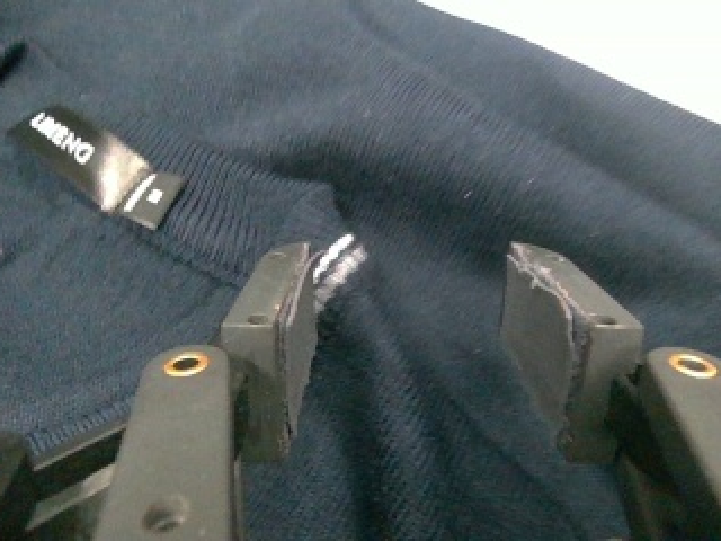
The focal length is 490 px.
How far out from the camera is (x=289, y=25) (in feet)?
0.527

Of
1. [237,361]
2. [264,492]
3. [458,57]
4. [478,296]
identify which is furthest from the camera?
[458,57]

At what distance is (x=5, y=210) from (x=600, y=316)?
0.157m

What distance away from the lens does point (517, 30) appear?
0.201 m

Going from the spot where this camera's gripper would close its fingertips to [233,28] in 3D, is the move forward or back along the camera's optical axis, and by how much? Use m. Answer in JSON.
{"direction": "forward", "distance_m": 0.055}

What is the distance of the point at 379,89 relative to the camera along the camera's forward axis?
136 mm

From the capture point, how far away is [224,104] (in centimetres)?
15.2

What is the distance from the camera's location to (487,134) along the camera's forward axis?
12.7 cm

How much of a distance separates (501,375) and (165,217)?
3.68 inches

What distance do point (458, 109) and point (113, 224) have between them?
99 millimetres

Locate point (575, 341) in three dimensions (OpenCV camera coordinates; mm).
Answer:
(33, 11, 75)

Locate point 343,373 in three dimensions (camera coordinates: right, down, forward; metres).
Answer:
(-0.004, 0.022, 0.106)

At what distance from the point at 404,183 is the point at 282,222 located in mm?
33

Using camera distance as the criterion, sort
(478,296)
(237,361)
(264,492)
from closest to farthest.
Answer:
(237,361) → (264,492) → (478,296)

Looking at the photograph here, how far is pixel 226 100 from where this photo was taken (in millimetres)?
152

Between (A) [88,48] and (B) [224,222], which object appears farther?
(A) [88,48]

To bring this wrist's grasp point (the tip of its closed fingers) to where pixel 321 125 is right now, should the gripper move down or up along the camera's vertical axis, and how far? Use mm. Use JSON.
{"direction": "up", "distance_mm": 46}

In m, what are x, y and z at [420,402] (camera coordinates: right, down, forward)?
(0.012, 0.027, 0.100)

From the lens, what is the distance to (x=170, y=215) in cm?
13.1

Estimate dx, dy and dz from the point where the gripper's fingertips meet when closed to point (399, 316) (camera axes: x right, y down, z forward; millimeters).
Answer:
(-2, 5, 6)

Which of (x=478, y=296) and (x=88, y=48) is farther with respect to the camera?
(x=88, y=48)

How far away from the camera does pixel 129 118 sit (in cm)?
15.6

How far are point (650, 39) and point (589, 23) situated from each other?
0.025 meters

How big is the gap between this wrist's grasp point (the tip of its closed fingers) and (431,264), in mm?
18

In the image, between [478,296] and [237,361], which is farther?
[478,296]

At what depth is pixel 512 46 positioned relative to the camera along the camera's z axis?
0.533 feet

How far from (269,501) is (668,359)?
7.2 cm
